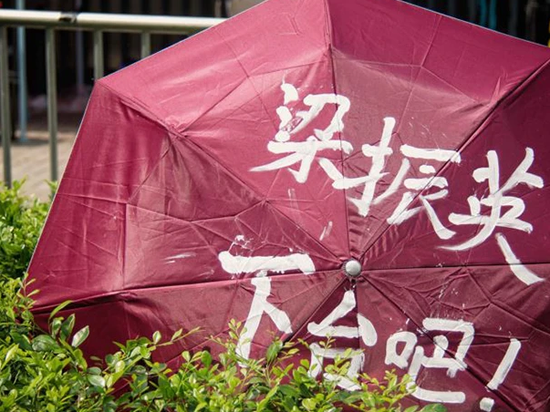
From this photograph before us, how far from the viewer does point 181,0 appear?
12.7 meters

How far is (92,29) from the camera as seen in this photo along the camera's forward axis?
195 inches

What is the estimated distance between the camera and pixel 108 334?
2725mm

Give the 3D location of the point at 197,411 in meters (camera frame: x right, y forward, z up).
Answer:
(-0.19, 2.39, -0.51)

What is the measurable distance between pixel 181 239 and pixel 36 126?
9.45m

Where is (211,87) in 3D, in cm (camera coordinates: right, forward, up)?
(-20, 299, 37)

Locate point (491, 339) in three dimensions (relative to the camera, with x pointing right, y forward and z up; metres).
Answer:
(0.59, 2.61, -0.36)

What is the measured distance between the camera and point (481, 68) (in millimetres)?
2989

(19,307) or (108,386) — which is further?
(19,307)

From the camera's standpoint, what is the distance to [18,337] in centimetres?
262

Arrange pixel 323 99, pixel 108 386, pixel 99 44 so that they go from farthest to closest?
pixel 99 44 > pixel 323 99 > pixel 108 386

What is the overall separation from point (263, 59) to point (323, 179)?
53 centimetres

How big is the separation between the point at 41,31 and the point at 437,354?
11159 mm

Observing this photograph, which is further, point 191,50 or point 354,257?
point 191,50

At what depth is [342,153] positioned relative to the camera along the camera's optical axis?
2712 mm

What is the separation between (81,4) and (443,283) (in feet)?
36.0

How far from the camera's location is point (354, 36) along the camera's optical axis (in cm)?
301

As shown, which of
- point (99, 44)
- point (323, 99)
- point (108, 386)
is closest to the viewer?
point (108, 386)

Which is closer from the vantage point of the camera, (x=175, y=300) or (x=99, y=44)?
(x=175, y=300)

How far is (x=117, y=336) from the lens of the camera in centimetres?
271

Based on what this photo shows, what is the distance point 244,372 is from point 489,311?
0.69 m

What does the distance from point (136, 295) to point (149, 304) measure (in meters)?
0.05

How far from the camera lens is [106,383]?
93.5 inches
